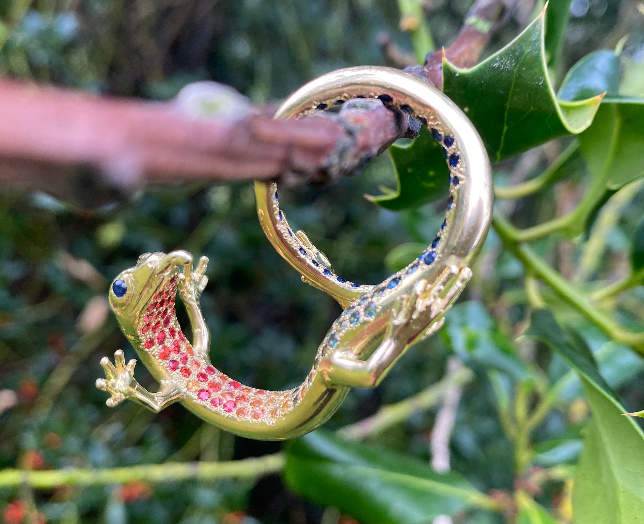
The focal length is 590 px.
Prompt: I want to know how far the lizard sculpture located at (364, 305) is from the camera.
Response: Roughly 5.7 centimetres.

Prompt: At what distance from the camera does the green holly leaf located at (516, 96) appear?
Response: Roughly 6.3 centimetres.

Prompt: distance from the lizard sculpture located at (364, 305) to the lizard front foot located at (131, 387)?
Response: Roughly 3.0 centimetres.

Prompt: What distance is the gold ring shank located at (421, 106) from the camera at?
Response: Roughly 5.3 centimetres.

Prompt: Give the depth of the lizard front foot located at (131, 387) relative to the camera.
Response: Roughly 6.8 centimetres.

Prompt: the camera and point (373, 353) more than 10 centimetres apart? True or false?
Response: False.

Prompt: what is distance of point (572, 126) to the camera
Response: Roughly 6.3 centimetres.

Prompt: what is distance of point (637, 449) to the camera
Response: Roughly 6.3 centimetres.

